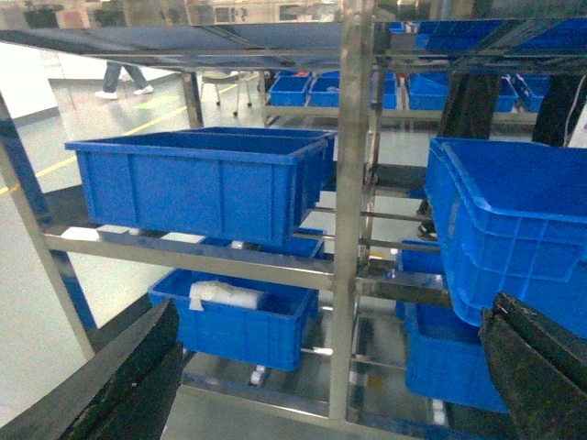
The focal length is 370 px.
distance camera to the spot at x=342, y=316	26 inches.
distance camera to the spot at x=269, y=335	36 inches.
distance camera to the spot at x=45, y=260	31 inches.
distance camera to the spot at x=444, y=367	33 inches.
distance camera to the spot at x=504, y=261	17 inches.
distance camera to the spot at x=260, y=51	29 inches.
